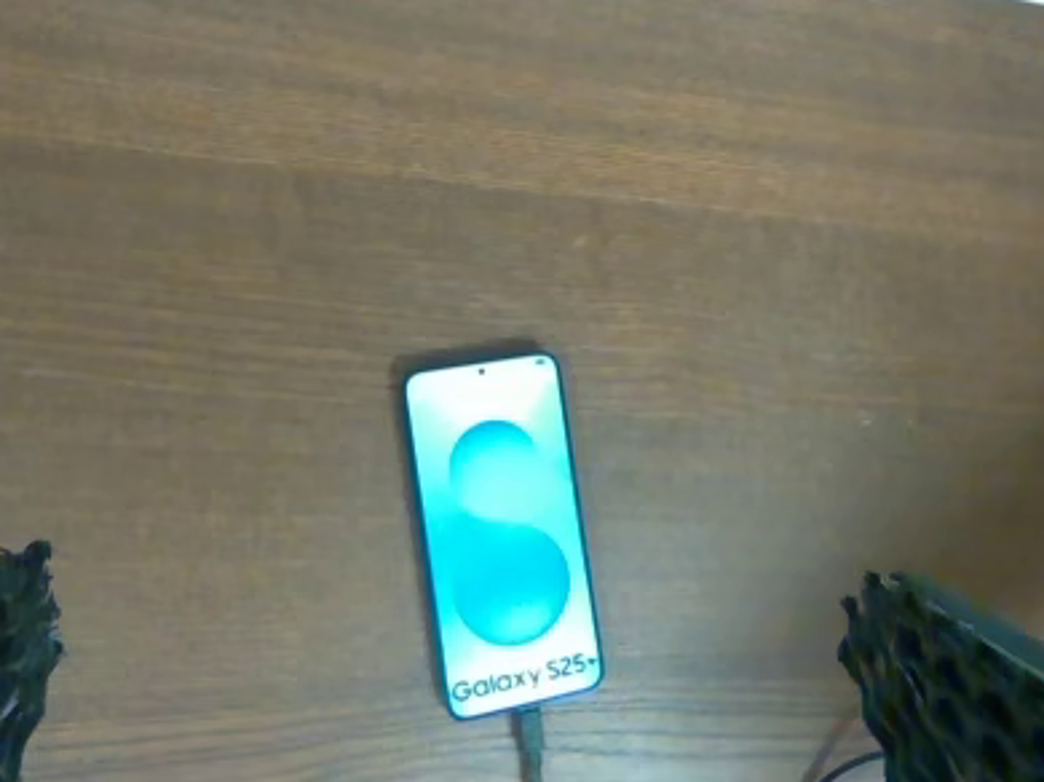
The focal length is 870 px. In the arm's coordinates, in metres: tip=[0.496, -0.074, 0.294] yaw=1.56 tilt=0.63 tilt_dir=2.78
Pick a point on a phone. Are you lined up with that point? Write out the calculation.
Phone: at (483, 408)
Spot straight below the gripper: (298, 466)
Error right in the picture ~ 0.081 m
Error up in the picture ~ 0.027 m
Picture right, in the arm's axes = (cos(yaw), sin(yaw)) = (cos(1.56), sin(1.56)) = (0.011, 1.000)
Picture up, in the arm's axes = (-sin(yaw), cos(yaw)) = (-1.000, 0.011)
Move = error right * picture right + error up * picture up = 0.081 * (0.011, 1.000) + 0.027 * (-1.000, 0.011) = (-0.026, 0.081) m
New position = tip + move = (0.496, -0.074) + (-0.026, 0.081) = (0.470, 0.007) m
Length of the move = sqrt((-0.026)**2 + 0.081**2) = 0.085 m
Lined up (within 0.02 m)? 0.085 >= 0.02, so no
